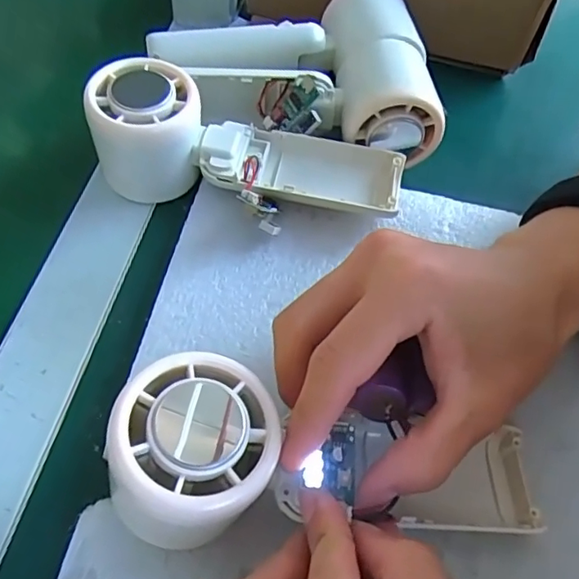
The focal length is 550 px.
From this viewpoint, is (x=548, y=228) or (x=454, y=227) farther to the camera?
(x=454, y=227)

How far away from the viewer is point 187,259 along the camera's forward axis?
0.915 ft

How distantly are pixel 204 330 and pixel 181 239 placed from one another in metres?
0.055

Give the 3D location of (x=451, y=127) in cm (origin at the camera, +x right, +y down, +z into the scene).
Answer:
(10.4, -10.4, 35.7)

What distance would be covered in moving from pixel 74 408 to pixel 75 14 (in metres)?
1.234

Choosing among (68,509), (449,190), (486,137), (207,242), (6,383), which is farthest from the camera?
(486,137)

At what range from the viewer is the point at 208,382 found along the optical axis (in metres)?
0.189

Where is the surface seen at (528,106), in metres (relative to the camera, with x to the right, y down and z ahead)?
(0.164, -0.125, 0.380)

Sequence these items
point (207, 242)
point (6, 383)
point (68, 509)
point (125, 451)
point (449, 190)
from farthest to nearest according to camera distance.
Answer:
point (449, 190)
point (207, 242)
point (6, 383)
point (68, 509)
point (125, 451)

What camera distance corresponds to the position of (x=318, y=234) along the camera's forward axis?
0.296 meters

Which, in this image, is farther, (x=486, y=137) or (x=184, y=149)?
(x=486, y=137)

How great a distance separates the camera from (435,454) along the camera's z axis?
18.3cm

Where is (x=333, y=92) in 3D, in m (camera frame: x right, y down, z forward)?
(0.025, -0.111, 0.312)

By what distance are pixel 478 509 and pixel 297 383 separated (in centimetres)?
10.0

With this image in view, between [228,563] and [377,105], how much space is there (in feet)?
0.749

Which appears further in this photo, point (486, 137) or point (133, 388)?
point (486, 137)

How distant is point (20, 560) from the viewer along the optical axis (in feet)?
0.693

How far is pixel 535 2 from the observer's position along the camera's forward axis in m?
0.350

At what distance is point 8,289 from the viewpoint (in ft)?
3.163

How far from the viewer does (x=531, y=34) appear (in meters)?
0.366

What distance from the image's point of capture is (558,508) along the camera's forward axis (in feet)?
0.744

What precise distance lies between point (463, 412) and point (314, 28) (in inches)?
9.78

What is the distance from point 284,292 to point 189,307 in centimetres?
4.7
